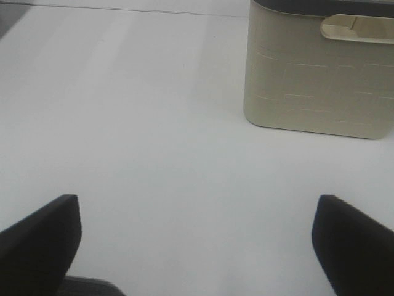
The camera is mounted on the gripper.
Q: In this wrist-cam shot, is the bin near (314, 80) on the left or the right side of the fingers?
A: right
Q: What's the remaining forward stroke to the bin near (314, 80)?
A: approximately 273 millimeters
